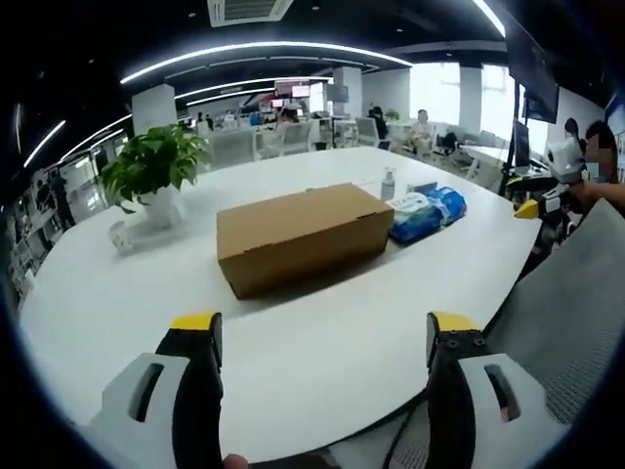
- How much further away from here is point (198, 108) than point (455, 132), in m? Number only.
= 1.18
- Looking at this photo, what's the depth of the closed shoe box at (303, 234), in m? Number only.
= 0.29
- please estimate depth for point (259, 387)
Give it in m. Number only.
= 0.18
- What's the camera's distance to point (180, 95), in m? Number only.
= 4.32
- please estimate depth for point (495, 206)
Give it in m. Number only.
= 0.55
